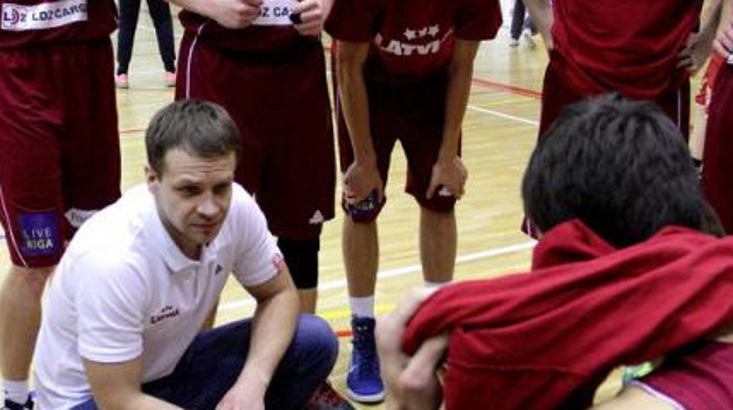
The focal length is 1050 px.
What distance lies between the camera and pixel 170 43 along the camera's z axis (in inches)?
388

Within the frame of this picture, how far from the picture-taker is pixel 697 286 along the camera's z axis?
123 cm

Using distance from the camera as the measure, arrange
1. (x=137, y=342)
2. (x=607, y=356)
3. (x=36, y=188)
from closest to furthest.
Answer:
(x=607, y=356), (x=137, y=342), (x=36, y=188)

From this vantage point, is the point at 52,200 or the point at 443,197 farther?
the point at 443,197

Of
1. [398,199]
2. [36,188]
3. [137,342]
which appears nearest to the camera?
[137,342]

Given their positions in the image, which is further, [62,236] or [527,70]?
[527,70]

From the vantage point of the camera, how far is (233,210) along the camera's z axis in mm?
2752

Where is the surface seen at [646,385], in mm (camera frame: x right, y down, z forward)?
(334, 215, 1245)

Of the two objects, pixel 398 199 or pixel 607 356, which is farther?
pixel 398 199

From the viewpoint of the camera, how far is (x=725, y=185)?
3262mm

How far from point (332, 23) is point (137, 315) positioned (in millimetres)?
1425

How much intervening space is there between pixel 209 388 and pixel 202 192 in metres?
0.58

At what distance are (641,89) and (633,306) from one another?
8.17ft

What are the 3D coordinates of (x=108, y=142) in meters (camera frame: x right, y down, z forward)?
(-0.82, -0.20, 3.34)

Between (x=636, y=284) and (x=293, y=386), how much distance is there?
174 cm

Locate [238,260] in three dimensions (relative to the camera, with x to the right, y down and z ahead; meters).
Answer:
(-0.35, 0.15, 2.83)

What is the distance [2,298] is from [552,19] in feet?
6.99

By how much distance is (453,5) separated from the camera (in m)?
3.60

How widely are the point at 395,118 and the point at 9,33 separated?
1.35m

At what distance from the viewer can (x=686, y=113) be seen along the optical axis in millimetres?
3695

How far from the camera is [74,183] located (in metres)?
3.32

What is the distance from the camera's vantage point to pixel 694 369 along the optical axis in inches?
49.4

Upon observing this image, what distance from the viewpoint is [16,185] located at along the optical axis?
10.3 ft
